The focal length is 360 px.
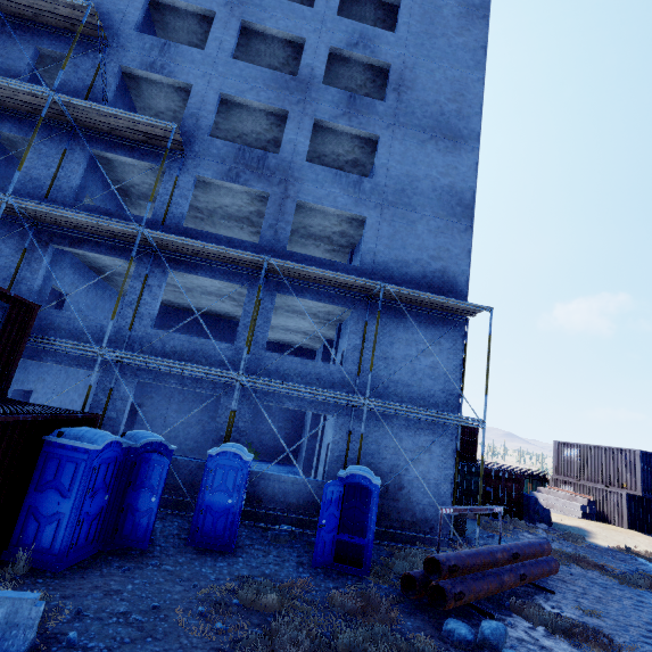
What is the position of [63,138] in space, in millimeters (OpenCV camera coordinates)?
(-9805, -6986, 13391)

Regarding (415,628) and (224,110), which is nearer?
(415,628)

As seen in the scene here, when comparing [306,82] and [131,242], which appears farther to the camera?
[306,82]

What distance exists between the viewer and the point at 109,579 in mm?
6534

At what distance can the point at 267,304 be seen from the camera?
13.3 meters

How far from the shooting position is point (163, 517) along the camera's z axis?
10433 mm

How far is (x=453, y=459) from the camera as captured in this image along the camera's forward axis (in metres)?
13.3

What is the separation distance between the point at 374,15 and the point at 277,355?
18.9m

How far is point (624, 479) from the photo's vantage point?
22.7 metres

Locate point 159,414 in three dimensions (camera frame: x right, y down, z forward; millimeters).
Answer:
(-8873, 4750, 19131)

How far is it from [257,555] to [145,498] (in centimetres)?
313

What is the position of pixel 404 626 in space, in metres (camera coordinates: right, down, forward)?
(1.49, 5.72, 6.91)

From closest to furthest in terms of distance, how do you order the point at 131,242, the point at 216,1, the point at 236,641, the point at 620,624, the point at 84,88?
the point at 236,641 → the point at 620,624 → the point at 131,242 → the point at 84,88 → the point at 216,1

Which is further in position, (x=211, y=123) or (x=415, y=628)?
(x=211, y=123)

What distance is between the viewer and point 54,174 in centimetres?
1276

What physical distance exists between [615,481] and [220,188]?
93.5 ft

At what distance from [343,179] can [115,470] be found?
12.9 meters

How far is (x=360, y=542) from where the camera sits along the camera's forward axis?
9.67 m

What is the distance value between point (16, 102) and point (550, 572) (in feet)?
76.7

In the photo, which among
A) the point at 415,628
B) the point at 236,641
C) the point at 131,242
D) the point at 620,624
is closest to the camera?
the point at 236,641

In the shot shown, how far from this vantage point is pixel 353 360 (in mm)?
13440

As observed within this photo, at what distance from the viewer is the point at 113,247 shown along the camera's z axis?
42.0 ft

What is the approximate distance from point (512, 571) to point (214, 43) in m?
21.6
